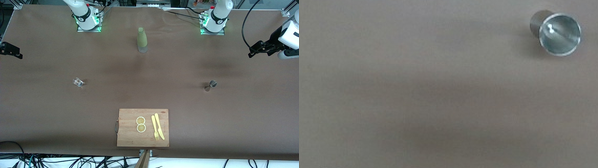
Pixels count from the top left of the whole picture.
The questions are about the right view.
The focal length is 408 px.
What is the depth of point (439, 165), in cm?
58.9
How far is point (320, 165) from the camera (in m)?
0.583
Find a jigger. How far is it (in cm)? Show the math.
Location: (560, 33)
Opposite edges: (541, 45), (570, 16)
Apparent span = sqrt((570 - 541)^2 + (45 - 16)^2) = 41 px
Real span ≈ 4.7 cm
Distance = focal length * real span / apparent span = 408 * 4.7 / 41 = 46.8 cm
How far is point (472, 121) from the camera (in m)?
0.583
